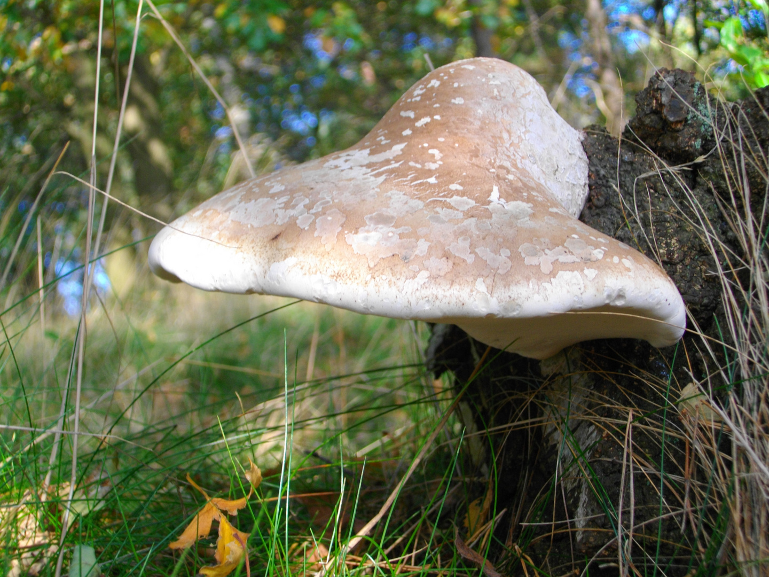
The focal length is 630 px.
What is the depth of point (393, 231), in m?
0.203
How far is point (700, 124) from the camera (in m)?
0.278
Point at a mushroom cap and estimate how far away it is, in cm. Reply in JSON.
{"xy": [438, 224], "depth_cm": 20.4}
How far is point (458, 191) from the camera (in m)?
0.222
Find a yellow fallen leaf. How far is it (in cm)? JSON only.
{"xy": [208, 515], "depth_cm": 25.0}
